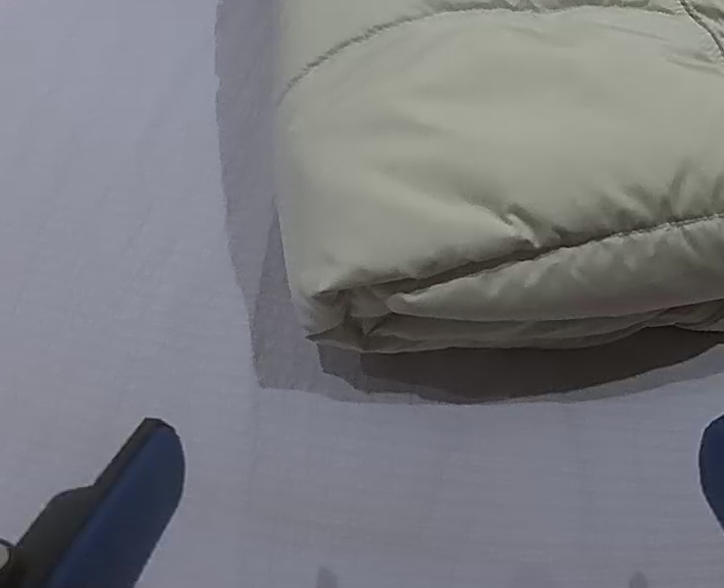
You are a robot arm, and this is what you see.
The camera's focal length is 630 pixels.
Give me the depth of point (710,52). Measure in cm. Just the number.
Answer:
20.5
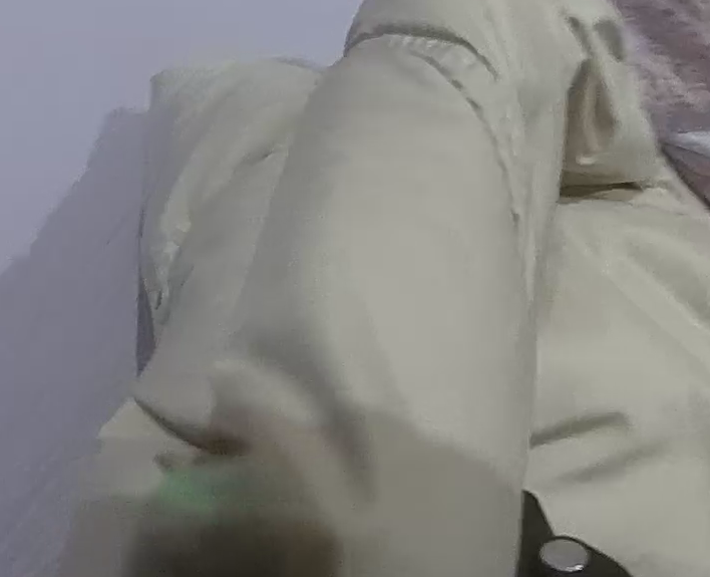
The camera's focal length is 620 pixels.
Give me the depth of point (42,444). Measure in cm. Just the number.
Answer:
12.9
